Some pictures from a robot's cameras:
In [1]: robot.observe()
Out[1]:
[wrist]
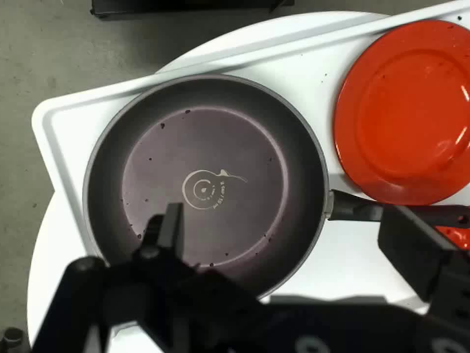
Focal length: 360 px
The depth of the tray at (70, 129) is 45.6 cm.
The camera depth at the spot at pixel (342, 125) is 51.2 cm.
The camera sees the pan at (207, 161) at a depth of 49.7 cm.
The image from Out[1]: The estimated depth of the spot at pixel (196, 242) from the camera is 51.9 cm.
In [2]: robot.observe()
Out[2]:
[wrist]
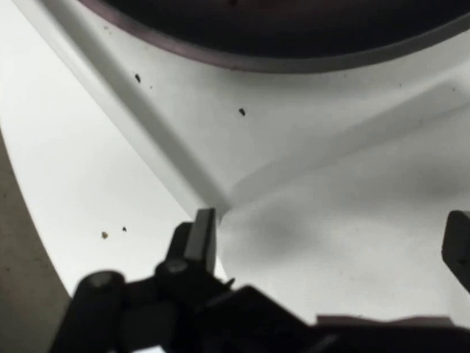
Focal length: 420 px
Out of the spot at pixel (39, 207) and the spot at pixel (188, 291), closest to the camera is the spot at pixel (188, 291).
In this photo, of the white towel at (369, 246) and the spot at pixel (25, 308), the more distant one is the spot at pixel (25, 308).
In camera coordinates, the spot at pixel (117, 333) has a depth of 9.1 cm.
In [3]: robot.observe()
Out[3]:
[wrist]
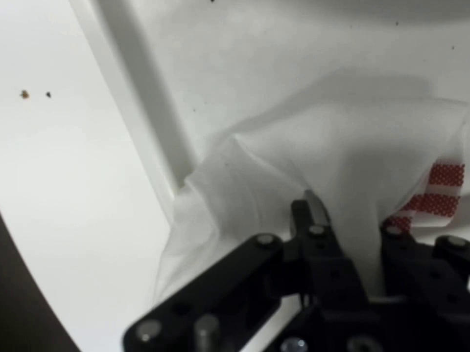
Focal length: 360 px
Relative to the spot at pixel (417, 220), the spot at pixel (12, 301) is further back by 115.3 cm.
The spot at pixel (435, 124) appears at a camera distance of 14.4 cm.
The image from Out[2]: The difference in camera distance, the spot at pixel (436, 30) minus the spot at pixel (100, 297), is 7.3 cm.
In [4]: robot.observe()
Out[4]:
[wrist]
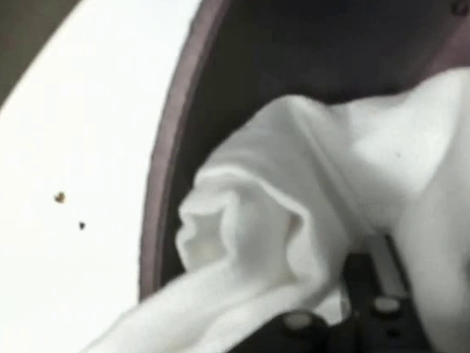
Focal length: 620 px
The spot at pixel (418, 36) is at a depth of 17.1 cm.
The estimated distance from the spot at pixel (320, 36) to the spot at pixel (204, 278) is 7.3 cm.
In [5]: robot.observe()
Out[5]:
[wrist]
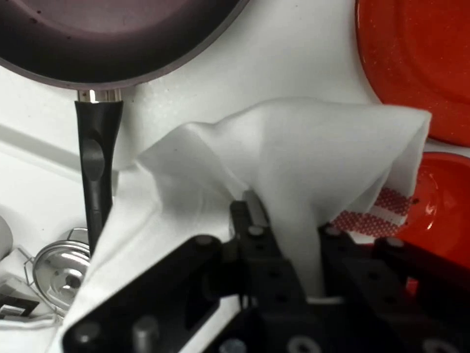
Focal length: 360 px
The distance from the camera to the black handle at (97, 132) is 30.1 cm.
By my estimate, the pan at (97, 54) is 31.9 cm from the camera.
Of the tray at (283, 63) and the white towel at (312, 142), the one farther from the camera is the tray.
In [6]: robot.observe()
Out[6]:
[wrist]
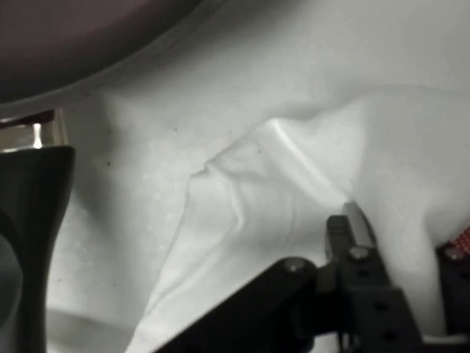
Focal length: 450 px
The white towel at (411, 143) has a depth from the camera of 14.9 cm.
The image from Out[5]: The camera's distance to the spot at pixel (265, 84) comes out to 34.4 cm.
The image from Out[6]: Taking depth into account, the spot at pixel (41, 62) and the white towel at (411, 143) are 17.8 cm apart.
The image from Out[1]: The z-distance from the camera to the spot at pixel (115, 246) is 46.4 cm.
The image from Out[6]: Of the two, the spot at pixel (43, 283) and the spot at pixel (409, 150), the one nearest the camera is the spot at pixel (409, 150).
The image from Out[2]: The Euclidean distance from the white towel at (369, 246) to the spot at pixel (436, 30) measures 10.6 cm.
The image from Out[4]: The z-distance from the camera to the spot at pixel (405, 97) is 16.5 cm.
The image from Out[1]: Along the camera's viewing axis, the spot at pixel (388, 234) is 15.7 cm out.
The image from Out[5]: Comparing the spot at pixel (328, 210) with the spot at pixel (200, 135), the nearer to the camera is the spot at pixel (328, 210).
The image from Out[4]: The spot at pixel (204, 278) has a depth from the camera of 15.6 cm.
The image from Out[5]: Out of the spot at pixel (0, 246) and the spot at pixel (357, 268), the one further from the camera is the spot at pixel (0, 246).
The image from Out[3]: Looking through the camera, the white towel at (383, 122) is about 14.7 cm away.
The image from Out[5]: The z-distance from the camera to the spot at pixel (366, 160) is 15.4 cm.
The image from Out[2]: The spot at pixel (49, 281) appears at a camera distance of 116.9 cm.
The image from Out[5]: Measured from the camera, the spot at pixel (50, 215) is 40.4 cm away.
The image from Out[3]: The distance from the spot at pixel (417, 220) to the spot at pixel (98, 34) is 17.2 cm.
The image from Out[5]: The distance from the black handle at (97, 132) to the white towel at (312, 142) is 21.1 cm.
